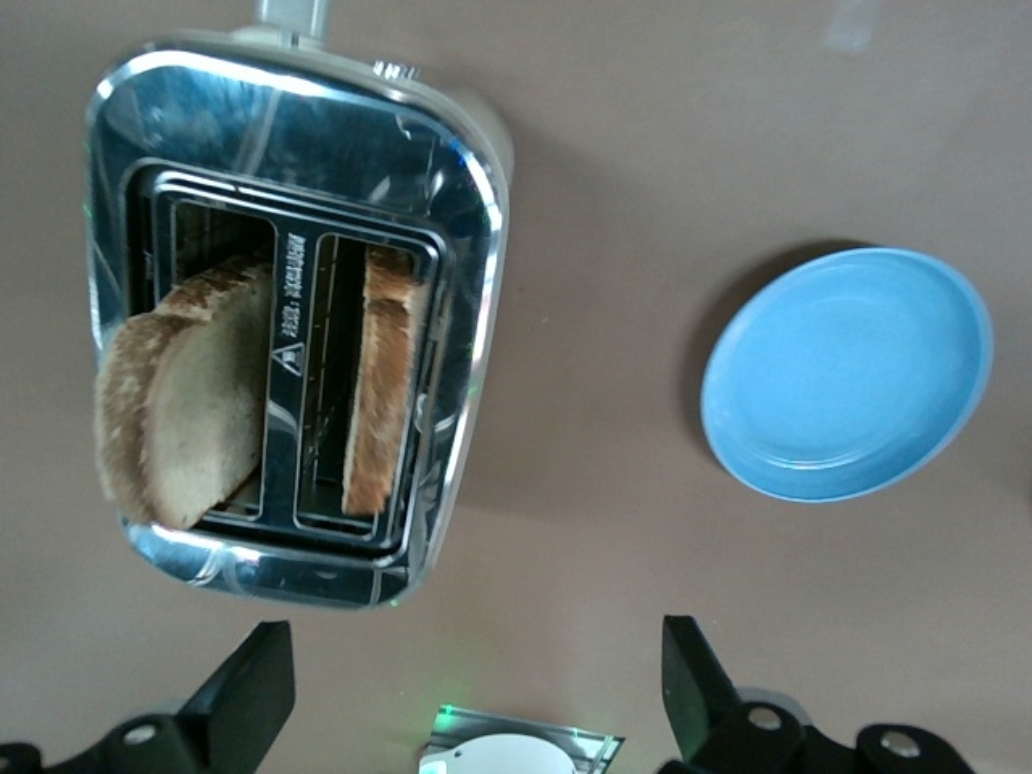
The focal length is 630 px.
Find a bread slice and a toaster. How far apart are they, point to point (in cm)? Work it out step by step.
Bread slice: pixel (184, 371), depth ≈ 22.3 cm
Toaster: pixel (245, 141), depth ≈ 21.0 cm
Offset in the image plane ≈ 8.2 cm
Depth offset = 22.3 - 21.0 = 1.3 cm
Total distance = √(offset in the image plane² + depth offset²) = √(8.2² + 1.3²) = 8.3 cm
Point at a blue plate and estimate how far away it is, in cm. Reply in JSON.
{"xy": [844, 378], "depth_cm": 45.3}
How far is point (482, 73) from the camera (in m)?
0.36
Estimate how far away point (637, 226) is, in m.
0.41
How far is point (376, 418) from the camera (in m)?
0.24
